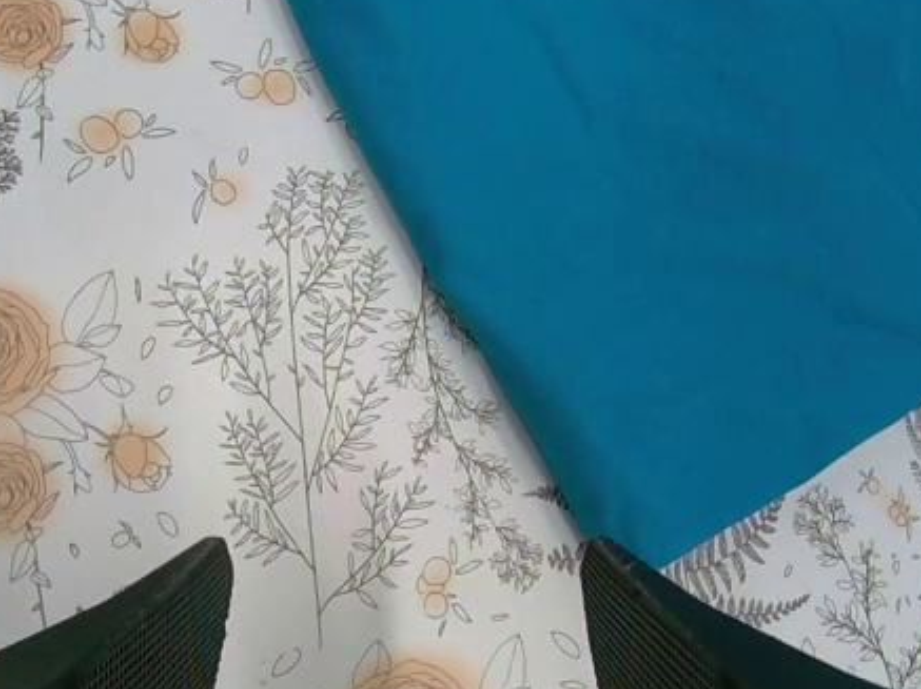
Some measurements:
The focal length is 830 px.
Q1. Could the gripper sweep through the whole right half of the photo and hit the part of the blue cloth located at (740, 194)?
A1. Yes

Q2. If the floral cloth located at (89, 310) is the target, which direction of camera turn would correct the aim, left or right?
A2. Left

